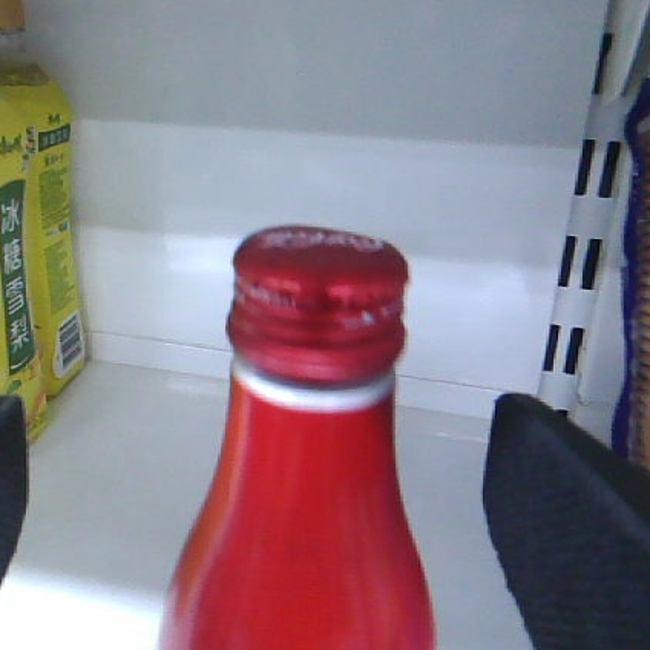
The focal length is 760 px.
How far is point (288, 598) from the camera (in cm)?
12.0
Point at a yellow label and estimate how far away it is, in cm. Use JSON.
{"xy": [42, 106], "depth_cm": 39.9}
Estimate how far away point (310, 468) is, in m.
0.114
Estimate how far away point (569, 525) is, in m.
0.095
